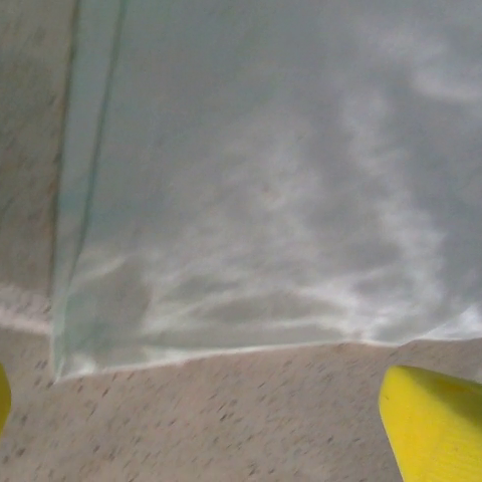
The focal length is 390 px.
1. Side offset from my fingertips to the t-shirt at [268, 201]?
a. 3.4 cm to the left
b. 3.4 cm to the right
b
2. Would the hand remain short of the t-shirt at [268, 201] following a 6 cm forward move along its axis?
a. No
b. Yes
b
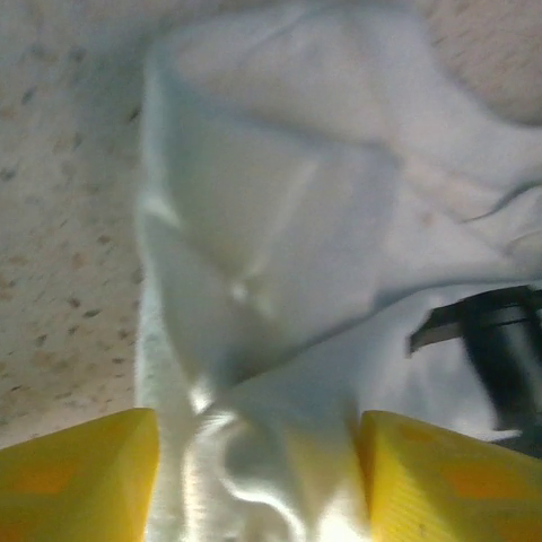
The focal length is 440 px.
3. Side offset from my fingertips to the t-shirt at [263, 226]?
0.1 cm to the right
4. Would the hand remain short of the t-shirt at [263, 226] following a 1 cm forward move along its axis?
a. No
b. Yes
b
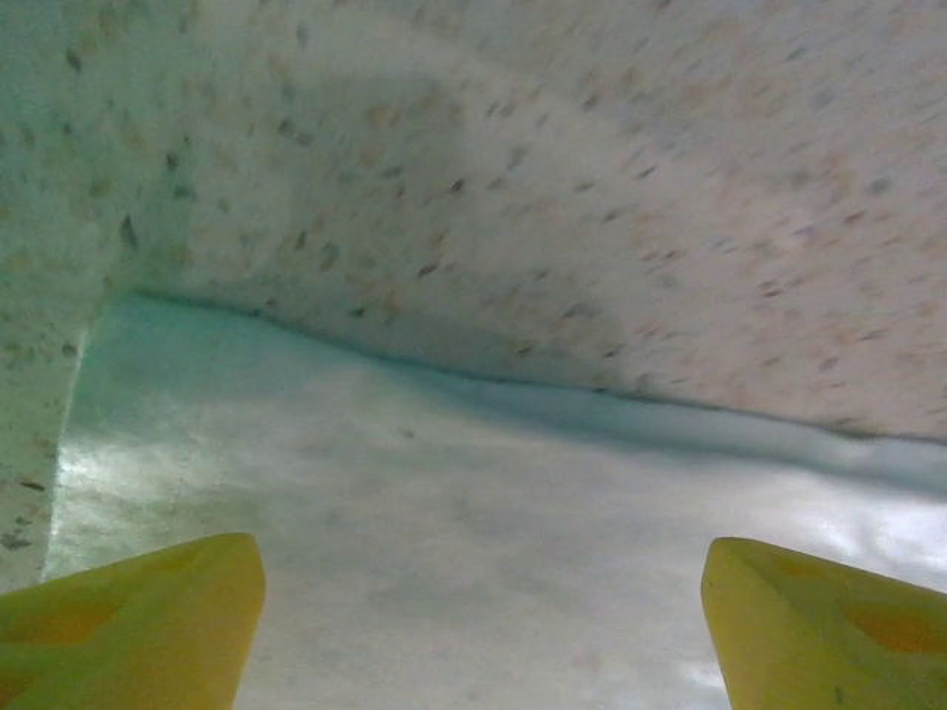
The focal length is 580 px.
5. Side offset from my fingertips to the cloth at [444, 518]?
0.7 cm to the left
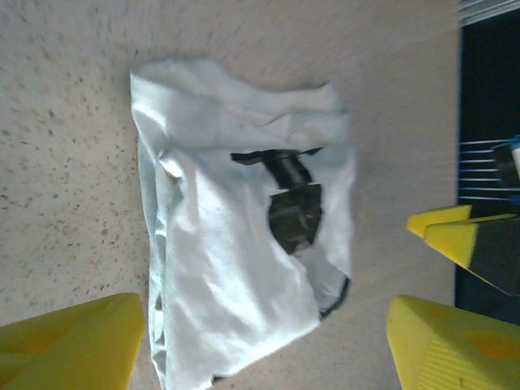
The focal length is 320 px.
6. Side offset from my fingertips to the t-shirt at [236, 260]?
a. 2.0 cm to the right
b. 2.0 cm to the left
b
